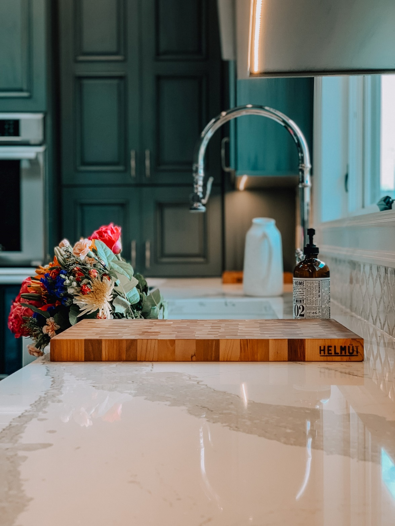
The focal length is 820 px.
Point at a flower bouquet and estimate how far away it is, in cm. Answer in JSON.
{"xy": [82, 291], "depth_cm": 137.0}
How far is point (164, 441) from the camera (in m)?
0.99
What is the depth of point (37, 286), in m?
1.40
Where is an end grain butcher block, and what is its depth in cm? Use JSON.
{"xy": [206, 340], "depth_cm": 127.8}
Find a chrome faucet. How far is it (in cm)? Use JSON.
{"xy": [302, 153], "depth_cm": 185.4}
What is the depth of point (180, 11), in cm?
312.3
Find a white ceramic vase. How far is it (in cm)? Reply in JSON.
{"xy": [263, 259], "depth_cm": 245.1}
